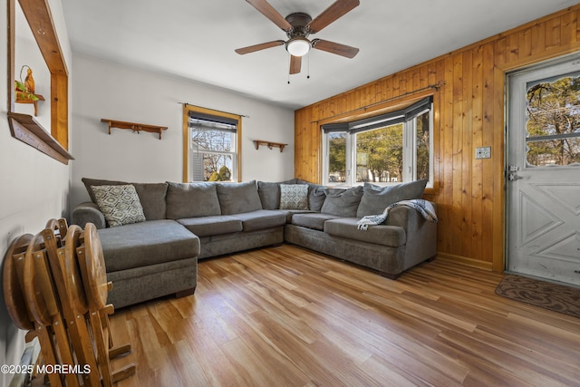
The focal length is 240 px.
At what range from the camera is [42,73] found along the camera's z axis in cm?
231

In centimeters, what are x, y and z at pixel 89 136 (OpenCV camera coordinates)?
(-253, -72, 299)

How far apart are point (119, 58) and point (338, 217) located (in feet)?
11.4

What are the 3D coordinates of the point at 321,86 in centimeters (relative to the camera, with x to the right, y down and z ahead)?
(51, -174, 387)

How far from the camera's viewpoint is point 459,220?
285cm

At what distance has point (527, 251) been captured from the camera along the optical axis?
2.46 meters

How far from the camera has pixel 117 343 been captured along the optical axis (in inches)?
55.5

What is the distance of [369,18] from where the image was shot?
2248 millimetres

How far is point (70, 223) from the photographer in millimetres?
2570

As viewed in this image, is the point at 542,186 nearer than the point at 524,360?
No

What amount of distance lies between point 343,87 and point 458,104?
1.70 meters

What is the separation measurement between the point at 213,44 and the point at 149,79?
1324mm

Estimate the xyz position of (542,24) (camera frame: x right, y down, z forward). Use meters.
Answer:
(2.42, -1.62, 2.28)

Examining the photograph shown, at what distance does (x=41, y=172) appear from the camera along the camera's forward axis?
4.71 feet

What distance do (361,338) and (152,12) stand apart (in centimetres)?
313

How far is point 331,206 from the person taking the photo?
12.2 feet

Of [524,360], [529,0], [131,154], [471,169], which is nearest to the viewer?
[524,360]

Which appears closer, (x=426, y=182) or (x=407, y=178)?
(x=426, y=182)

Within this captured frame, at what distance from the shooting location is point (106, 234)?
201 cm

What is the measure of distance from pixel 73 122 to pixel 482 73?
4.80m

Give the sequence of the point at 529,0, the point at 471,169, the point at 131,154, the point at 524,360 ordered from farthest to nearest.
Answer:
the point at 131,154
the point at 471,169
the point at 529,0
the point at 524,360

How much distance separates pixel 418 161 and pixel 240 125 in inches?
117

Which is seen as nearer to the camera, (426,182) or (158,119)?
(426,182)
